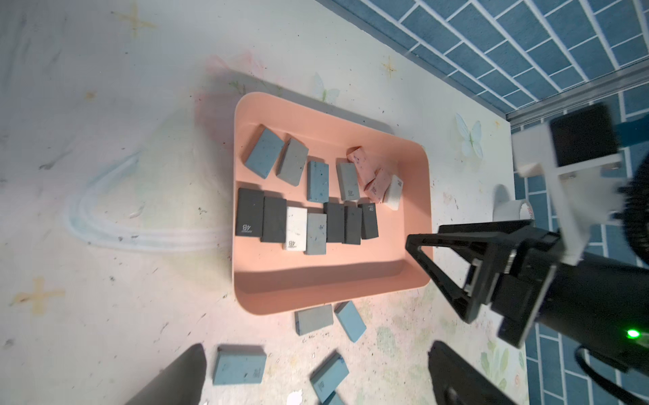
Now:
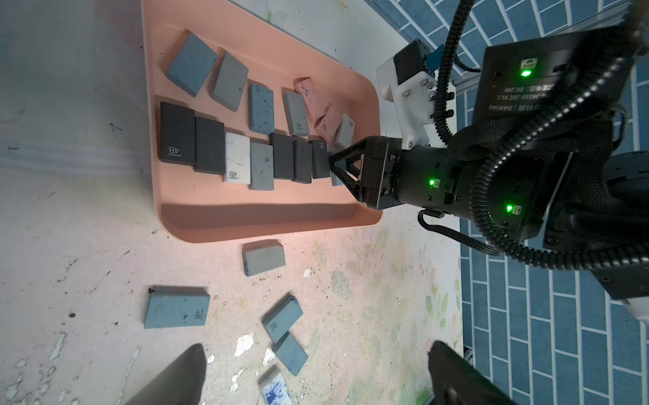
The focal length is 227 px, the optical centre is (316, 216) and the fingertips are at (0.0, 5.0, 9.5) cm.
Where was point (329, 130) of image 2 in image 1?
[378, 192]
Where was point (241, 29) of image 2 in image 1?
[304, 119]
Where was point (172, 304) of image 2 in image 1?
[236, 363]
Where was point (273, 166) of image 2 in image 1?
[326, 233]
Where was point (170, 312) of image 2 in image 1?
[234, 370]
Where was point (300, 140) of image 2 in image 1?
[351, 205]
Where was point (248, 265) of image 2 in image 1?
[300, 325]
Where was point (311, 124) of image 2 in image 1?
[361, 189]
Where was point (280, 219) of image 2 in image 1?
[330, 280]
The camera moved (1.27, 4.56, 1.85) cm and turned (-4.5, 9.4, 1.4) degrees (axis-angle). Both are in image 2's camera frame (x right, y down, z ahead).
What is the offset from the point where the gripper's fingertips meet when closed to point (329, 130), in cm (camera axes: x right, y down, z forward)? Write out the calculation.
In image 1: (378, 192)
Lens distortion: small, but non-square pixels can throw off triangulation
Depth ≈ 30.0 cm
Right of the camera ≈ 1.7 cm
Down from the camera ≈ -10.7 cm
Offset = (right, down, depth) - fingertips = (1.7, -10.7, 30.0) - (0.0, 5.0, 9.5) = (1.7, -15.7, 20.5) cm
Is that point where the fingertips would close? no
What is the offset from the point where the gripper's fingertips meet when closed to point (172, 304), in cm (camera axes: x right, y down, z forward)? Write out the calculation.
In image 1: (236, 363)
Lens distortion: small, but non-square pixels can throw off triangulation
Depth ≈ 18.5 cm
Right of the camera ≈ -11.7 cm
Down from the camera ≈ 6.6 cm
Offset = (right, down, depth) - fingertips = (-11.7, 6.6, 18.5) - (0.0, 5.0, 9.5) = (-11.7, 1.6, 9.0) cm
Is that point where the fingertips would close? no
